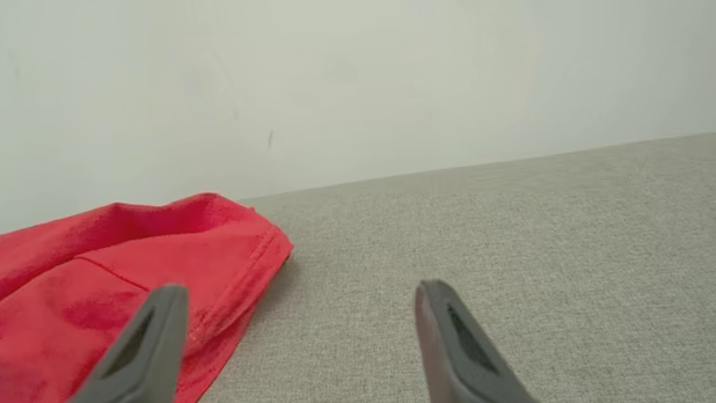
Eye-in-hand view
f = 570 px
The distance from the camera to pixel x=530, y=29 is 60 cm.
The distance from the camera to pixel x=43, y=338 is 23 cm.
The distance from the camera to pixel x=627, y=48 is 60 cm.
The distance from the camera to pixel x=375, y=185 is 47 cm.
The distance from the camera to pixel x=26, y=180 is 69 cm.
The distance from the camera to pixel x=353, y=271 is 33 cm.
